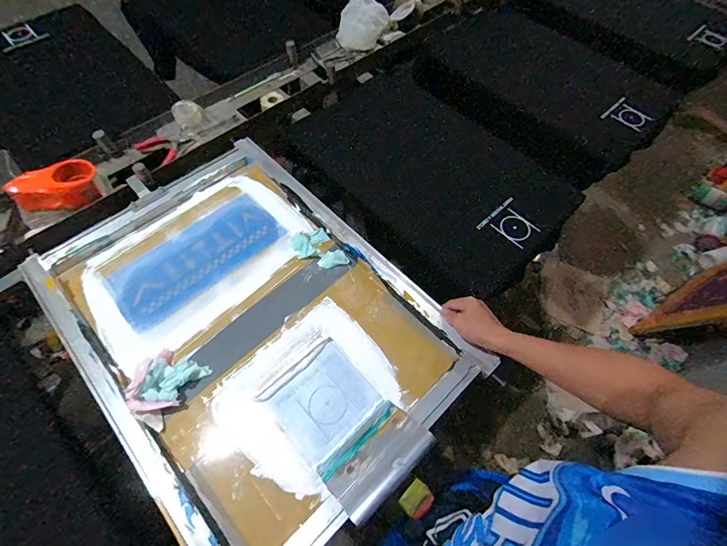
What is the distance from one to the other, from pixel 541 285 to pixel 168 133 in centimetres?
153.1

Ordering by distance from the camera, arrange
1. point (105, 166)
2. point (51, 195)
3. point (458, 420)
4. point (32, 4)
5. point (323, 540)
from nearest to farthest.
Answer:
point (323, 540) < point (458, 420) < point (51, 195) < point (105, 166) < point (32, 4)

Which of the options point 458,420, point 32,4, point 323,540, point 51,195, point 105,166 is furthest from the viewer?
point 32,4

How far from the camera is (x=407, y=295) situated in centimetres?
70.8

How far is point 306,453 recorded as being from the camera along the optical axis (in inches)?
23.37

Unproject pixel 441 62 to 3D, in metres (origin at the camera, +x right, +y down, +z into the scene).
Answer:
(0.253, -0.681, 1.207)

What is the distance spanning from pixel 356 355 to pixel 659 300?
176.0 cm

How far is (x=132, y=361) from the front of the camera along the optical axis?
65.6cm

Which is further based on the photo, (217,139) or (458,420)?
(217,139)

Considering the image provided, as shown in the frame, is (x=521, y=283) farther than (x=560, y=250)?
No

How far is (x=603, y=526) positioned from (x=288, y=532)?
1.433ft

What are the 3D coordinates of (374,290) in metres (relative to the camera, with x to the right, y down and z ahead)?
(0.021, 0.034, 0.735)

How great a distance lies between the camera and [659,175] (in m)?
2.283

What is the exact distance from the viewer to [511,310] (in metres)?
1.708

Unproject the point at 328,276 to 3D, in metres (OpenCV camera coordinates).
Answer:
(-0.072, 0.006, 0.757)

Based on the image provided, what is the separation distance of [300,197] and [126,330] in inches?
16.82

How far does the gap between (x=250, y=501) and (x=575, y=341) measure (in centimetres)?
153.8

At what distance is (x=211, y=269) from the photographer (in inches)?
30.23

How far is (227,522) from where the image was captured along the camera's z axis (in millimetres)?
548

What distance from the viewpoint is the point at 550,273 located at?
1.700 meters

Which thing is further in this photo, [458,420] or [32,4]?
[32,4]

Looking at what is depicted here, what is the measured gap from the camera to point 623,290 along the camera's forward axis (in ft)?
5.793

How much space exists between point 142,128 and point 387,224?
850 millimetres
